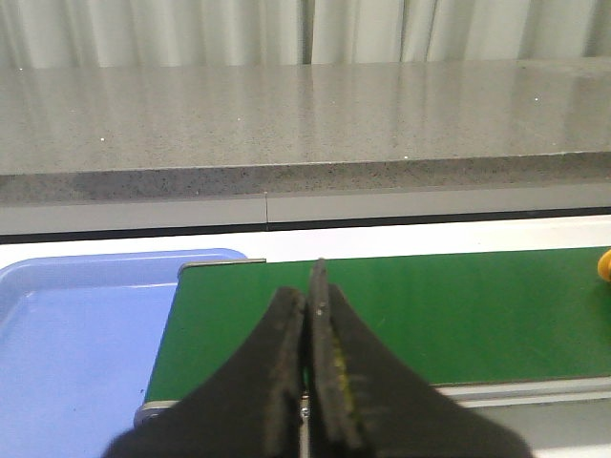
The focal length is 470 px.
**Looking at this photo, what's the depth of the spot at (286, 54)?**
108.5 centimetres

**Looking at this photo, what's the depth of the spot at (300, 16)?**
106.0 centimetres

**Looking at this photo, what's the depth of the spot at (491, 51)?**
114.3 centimetres

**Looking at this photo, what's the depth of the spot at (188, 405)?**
6.4 centimetres

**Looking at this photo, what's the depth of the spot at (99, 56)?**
106.0 centimetres

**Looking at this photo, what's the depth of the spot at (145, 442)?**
5.3 centimetres

